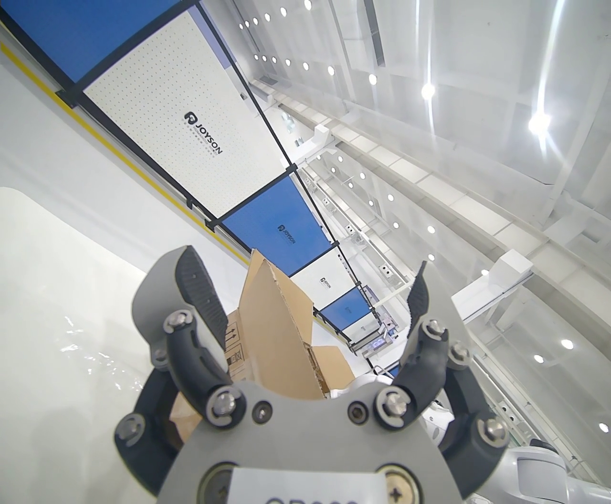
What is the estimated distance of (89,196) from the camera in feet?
3.958

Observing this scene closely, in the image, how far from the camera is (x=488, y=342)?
7.163 m

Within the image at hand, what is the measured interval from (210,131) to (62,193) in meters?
1.222

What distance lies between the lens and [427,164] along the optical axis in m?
6.846

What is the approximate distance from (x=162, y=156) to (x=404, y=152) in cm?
734.2

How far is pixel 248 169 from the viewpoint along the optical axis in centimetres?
228.7

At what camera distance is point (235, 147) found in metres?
2.104

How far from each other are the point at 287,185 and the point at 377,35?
20.541 feet

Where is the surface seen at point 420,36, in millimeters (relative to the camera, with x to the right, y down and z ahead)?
(2442, -4891, 4799)

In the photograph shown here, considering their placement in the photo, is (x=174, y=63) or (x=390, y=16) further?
(x=390, y=16)

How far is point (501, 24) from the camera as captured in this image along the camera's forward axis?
11.180ft

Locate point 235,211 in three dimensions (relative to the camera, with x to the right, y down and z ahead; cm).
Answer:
(-85.6, -46.3, 253.3)

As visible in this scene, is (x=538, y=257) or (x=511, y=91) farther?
(x=538, y=257)

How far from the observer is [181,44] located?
4.905ft

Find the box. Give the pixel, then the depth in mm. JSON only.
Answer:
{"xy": [277, 330], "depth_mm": 257}

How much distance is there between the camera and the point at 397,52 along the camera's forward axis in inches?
216.18

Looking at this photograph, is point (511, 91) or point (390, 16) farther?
point (390, 16)

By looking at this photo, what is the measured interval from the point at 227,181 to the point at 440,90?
19.317 feet
